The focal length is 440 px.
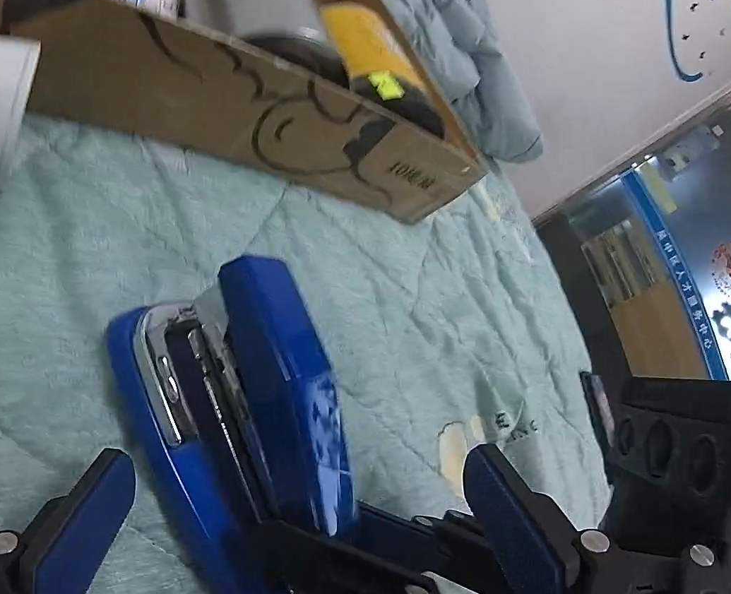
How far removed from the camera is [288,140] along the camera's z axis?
0.23 metres

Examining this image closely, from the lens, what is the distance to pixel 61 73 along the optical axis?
0.446 feet

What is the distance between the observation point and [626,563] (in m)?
0.06

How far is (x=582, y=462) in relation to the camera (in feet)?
1.41

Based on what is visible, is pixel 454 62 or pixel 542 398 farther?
pixel 454 62

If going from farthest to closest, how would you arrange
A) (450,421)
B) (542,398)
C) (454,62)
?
(454,62)
(542,398)
(450,421)

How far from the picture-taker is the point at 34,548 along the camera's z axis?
2.07 inches

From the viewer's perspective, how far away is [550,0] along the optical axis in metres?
1.11

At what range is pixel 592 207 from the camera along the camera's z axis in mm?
2424

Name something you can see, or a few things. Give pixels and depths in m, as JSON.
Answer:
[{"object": "bundled blue-grey blanket", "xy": [446, 28], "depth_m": 0.594}, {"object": "yellow can", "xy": [379, 63], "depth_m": 0.243}]

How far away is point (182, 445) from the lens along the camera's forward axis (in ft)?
0.41

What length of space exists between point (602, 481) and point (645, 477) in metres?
0.45

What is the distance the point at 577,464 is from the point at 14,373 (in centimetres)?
49.2

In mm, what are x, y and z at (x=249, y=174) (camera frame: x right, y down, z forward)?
(-65, -71, 237)

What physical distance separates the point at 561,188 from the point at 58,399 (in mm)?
2659

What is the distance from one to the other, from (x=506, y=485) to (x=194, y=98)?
201mm

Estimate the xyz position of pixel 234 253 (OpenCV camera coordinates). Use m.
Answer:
(-0.062, -0.022, 0.202)

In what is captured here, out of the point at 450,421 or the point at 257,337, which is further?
the point at 450,421
